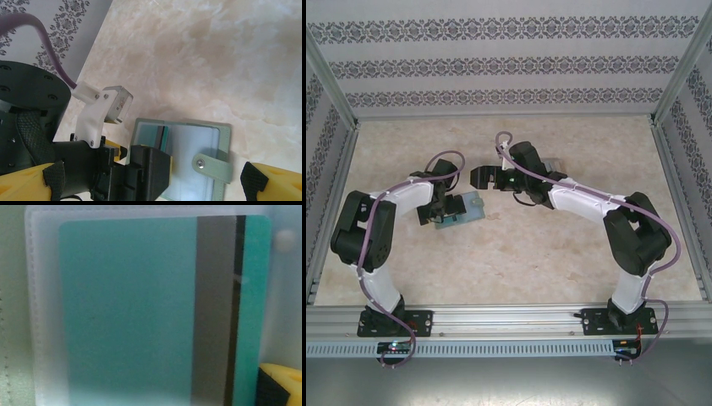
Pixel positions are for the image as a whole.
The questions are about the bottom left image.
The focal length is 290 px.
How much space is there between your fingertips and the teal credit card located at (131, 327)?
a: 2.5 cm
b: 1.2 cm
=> a
